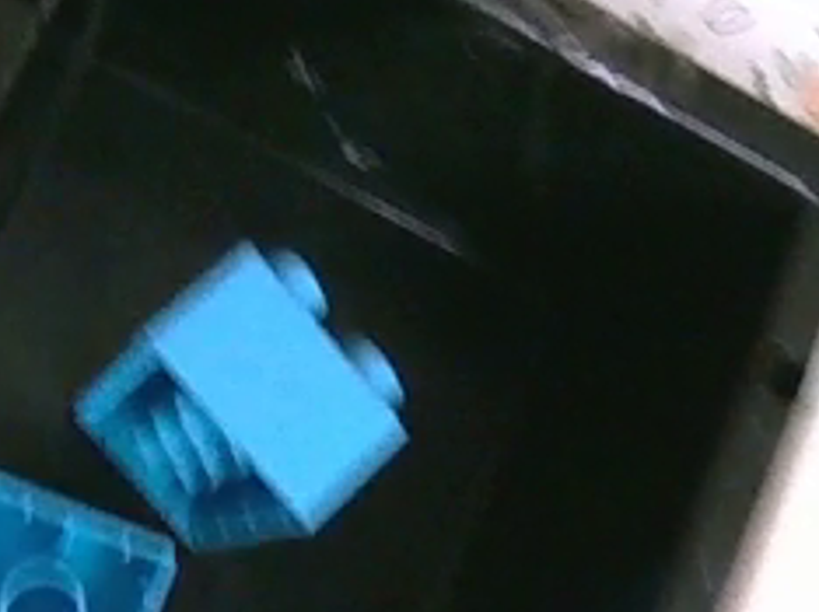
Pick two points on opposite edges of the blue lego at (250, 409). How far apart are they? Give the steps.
Actual size ≈ 3.4 cm
Edge pixels: (163, 311), (338, 507)
Size in the image = √((338 - 163)² + (507 - 311)²) = 263 px
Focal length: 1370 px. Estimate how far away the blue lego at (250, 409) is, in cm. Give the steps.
Depth = focal length · actual size / size in the image = 1370 · 3.4 / 263 = 17.7 cm
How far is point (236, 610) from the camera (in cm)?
23.7
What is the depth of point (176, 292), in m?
0.238
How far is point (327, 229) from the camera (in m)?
0.246
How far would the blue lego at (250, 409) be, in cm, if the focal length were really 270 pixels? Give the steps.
Depth = focal length · actual size / size in the image = 270 · 3.4 / 263 = 3.5 cm
